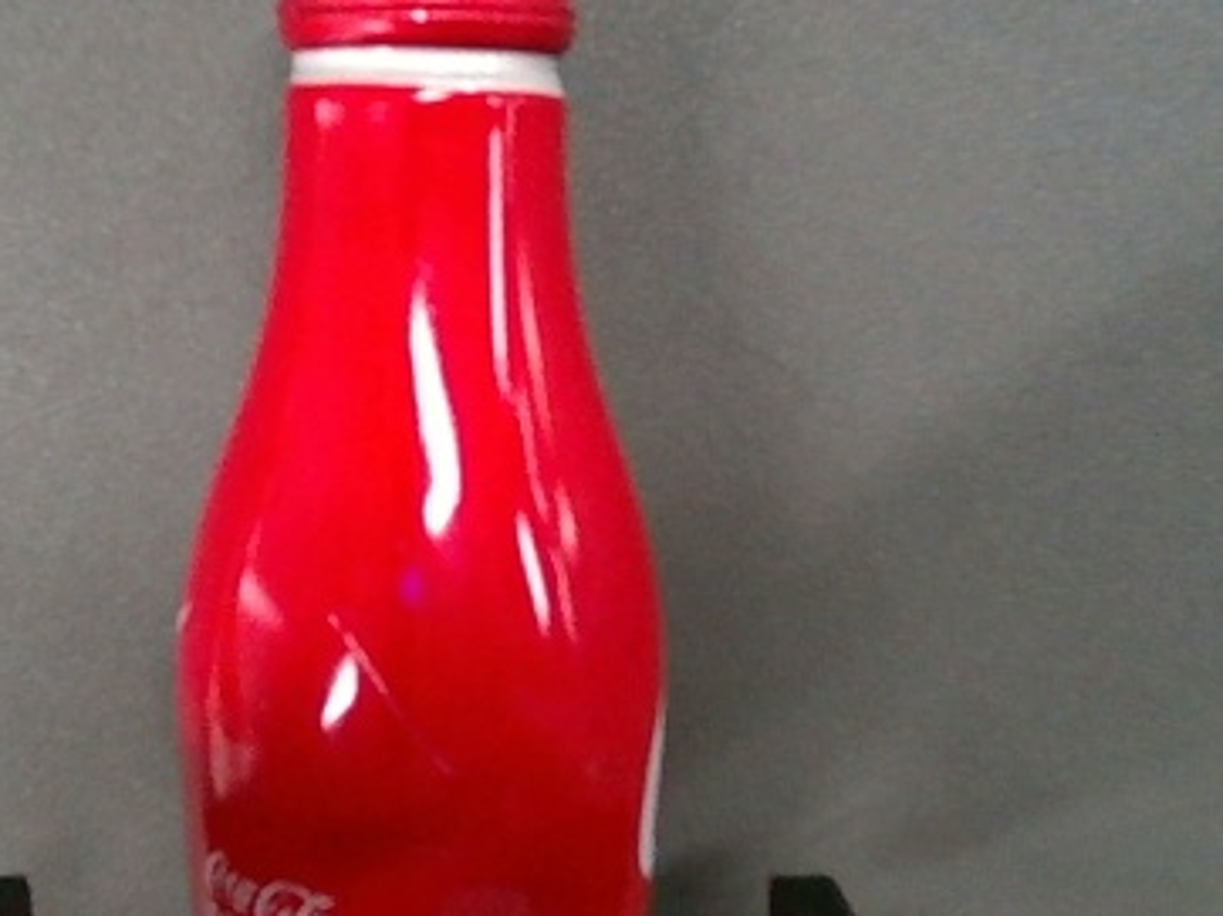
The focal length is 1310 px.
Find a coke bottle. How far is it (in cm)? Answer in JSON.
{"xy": [417, 593], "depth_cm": 11.2}
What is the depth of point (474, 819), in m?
0.114
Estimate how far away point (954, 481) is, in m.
0.158
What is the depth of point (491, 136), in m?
0.114
